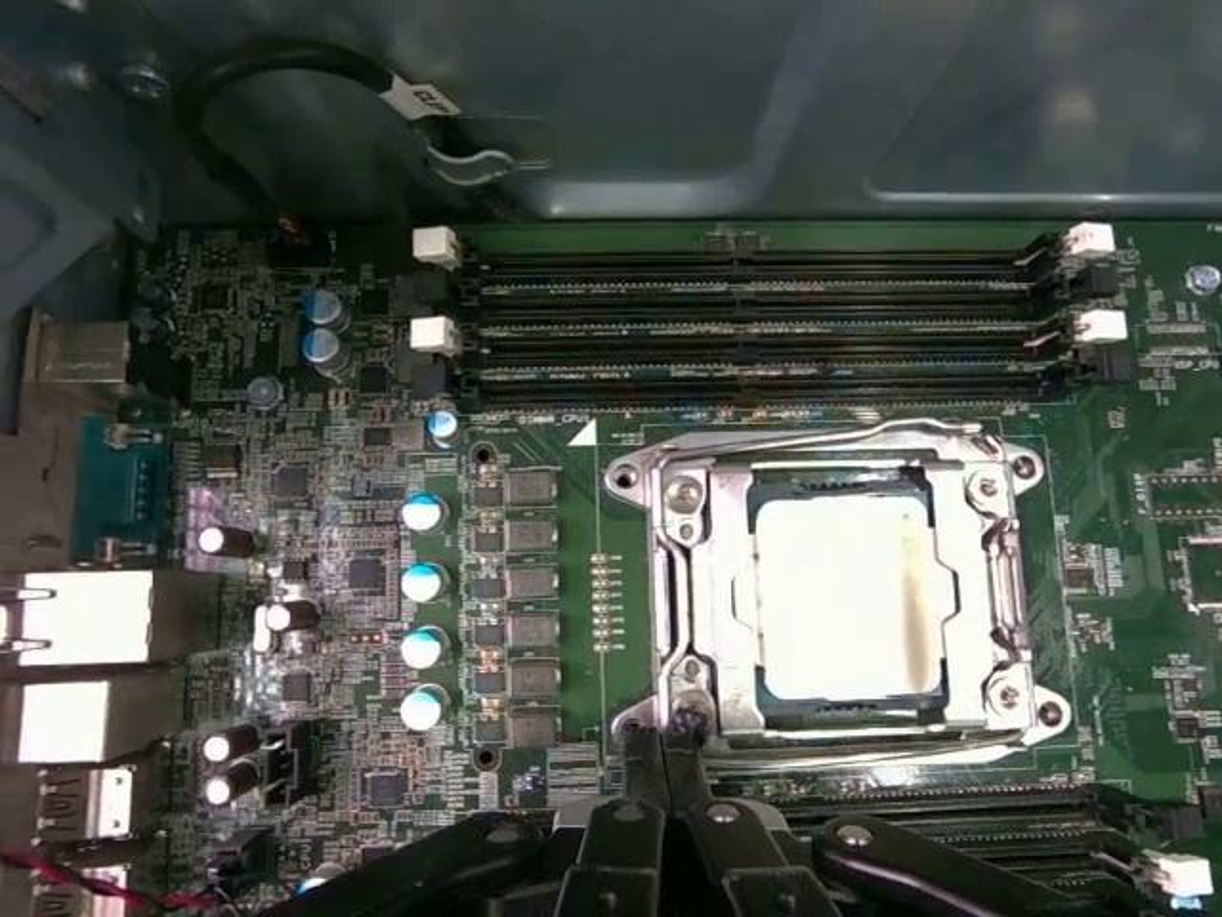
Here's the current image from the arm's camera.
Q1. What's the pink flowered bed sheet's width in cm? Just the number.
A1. pink flowered bed sheet not found

Q2. Judging by the image, how wide do you think the cpu is in cm? Just the number.
A2. 4.4

